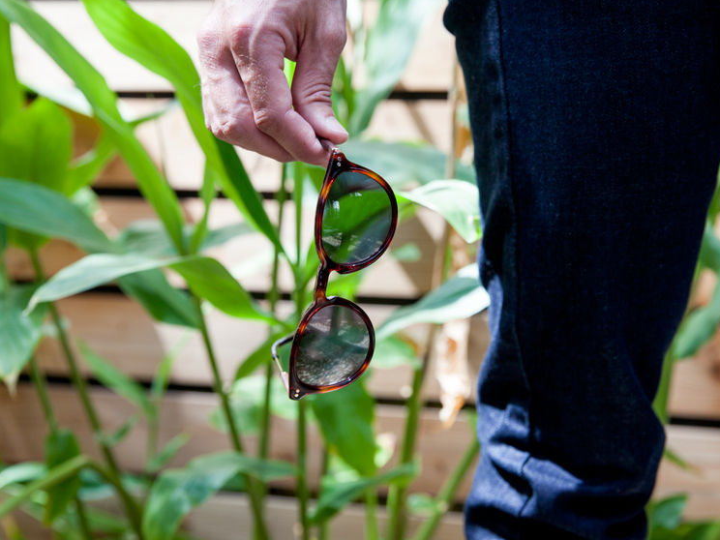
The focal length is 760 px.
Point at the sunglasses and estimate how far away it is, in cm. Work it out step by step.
Pixel: (342, 253)
Endpoints: (315, 392), (363, 167)
Apparent size = √((363 - 315)² + (392 - 167)²) = 230 px
True size ≈ 13.1 cm
Distance from the camera = focal length · true size / apparent size = 760 · 13.1 / 230 = 43.3 cm
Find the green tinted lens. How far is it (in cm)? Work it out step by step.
Pixel: (355, 219)
Endpoints: (346, 264), (363, 174)
Apparent size = √((363 - 346)² + (264 - 174)²) = 92 px
True size ≈ 5.1 cm
Distance from the camera = focal length · true size / apparent size = 760 · 5.1 / 92 = 42.1 cm
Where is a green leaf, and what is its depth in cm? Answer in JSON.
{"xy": [95, 99], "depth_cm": 54.5}
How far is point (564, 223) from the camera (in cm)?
40.0
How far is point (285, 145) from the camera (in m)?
0.389
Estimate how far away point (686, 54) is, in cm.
39.6
